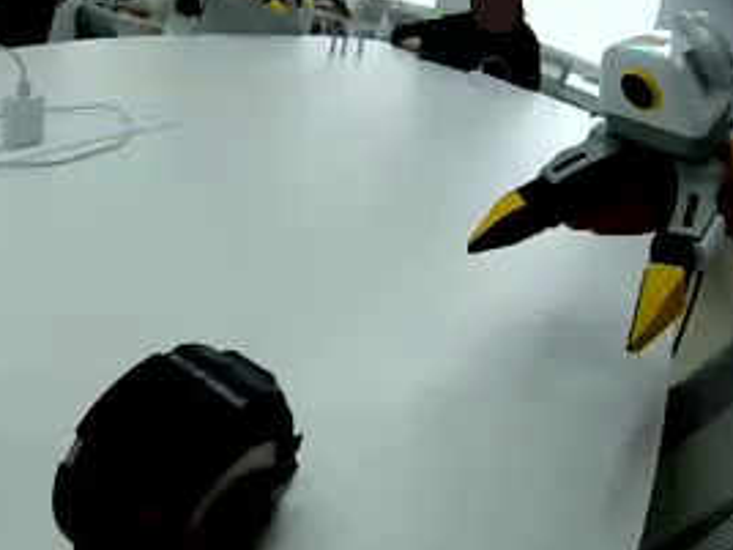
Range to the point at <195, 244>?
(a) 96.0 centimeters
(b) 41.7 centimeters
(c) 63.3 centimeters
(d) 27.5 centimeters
b
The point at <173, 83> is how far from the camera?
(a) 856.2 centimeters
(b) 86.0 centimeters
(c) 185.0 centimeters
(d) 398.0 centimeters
b
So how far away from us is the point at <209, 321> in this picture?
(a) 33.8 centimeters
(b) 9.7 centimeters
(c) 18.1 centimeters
a
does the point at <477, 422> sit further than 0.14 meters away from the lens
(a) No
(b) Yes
b
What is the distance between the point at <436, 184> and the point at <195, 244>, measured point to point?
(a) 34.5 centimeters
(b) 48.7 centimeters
a
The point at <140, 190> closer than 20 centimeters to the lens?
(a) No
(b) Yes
a
